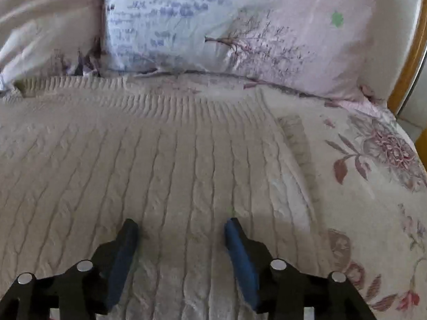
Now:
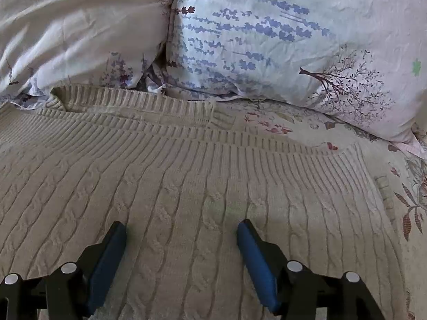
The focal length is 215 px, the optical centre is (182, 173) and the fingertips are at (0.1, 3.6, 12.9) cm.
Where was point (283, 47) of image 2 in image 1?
[185, 22]
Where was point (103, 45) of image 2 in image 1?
[49, 45]
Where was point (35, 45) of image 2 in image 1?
[1, 50]
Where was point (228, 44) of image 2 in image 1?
[140, 29]
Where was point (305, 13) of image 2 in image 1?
out of view
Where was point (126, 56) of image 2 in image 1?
[65, 50]
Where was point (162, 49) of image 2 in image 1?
[98, 41]
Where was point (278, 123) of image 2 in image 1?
[190, 87]
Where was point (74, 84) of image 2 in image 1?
[29, 77]
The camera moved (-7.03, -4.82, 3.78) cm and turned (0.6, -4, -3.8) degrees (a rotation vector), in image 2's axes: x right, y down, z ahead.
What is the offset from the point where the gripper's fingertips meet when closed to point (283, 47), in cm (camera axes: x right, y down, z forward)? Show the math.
In image 1: (185, 22)
Lens distortion: too large to triangulate
Estimated depth ≈ 16.8 cm
Right of the camera ≈ 10.0 cm
Down from the camera ≈ -12.4 cm
From the fingertips = (right, down, depth) - fingertips = (10.0, -12.4, 16.8) - (0.1, 3.6, 12.9) = (9.9, -16.0, 3.9) cm
Between the fingers? no
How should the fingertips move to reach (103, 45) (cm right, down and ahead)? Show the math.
In image 1: (49, 45)
Lens distortion: too large to triangulate
Estimated depth ≈ 17.8 cm
Right of the camera ≈ -7.9 cm
Down from the camera ≈ -12.8 cm
From the fingertips = (right, down, depth) - fingertips = (-7.9, -12.8, 17.8) - (0.1, 3.6, 12.9) = (-8.0, -16.4, 4.9) cm
Between the fingers? no
